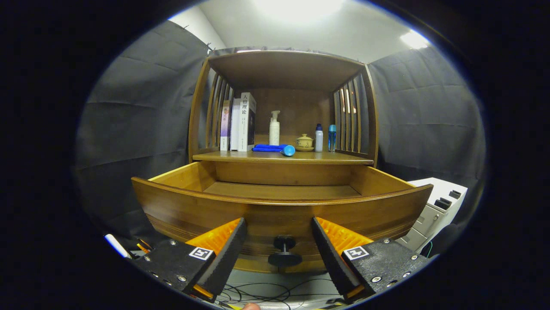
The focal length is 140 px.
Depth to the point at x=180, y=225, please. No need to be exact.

It's 15 centimetres away.

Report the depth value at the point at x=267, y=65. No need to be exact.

39 centimetres.

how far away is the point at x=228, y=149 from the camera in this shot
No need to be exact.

55 centimetres from the camera.

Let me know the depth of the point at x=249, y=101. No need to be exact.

Close to 49 centimetres.

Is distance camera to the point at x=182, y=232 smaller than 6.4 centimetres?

no

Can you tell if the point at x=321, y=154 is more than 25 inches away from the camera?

no

